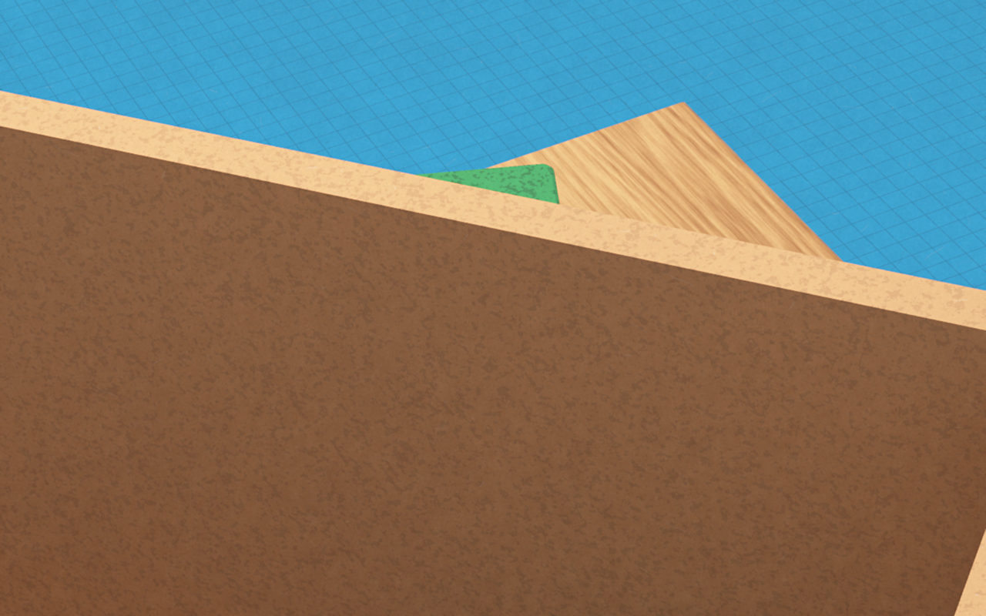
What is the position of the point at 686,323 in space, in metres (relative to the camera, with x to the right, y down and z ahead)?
(0.033, 0.003, 0.473)

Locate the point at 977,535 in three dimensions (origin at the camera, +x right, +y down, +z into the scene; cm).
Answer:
(8.4, 3.9, 47.8)

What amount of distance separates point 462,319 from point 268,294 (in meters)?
0.039

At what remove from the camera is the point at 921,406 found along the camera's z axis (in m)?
0.465

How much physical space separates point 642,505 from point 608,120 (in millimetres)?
1595

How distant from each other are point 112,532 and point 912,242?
1.443 metres

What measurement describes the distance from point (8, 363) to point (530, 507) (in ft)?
0.364

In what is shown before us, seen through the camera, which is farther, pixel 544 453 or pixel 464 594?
pixel 464 594

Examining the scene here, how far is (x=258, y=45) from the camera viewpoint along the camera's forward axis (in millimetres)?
2188

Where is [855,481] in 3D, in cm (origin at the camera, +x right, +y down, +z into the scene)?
(6.3, 3.0, 48.1)

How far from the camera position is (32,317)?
1.758 ft

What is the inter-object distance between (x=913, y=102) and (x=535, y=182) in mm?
1410

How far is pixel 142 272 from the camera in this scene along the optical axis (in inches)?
20.33

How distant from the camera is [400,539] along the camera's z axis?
536mm

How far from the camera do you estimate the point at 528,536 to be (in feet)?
1.711

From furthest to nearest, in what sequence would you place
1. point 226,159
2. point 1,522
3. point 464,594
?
point 1,522 → point 464,594 → point 226,159

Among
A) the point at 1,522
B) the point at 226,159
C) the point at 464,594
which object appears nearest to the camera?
the point at 226,159

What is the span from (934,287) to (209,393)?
5.83 inches

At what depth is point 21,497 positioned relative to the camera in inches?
22.54

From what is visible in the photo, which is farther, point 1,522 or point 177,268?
point 1,522

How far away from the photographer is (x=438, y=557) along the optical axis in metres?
0.535

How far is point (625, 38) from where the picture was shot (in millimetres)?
2172

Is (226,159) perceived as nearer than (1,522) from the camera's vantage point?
Yes
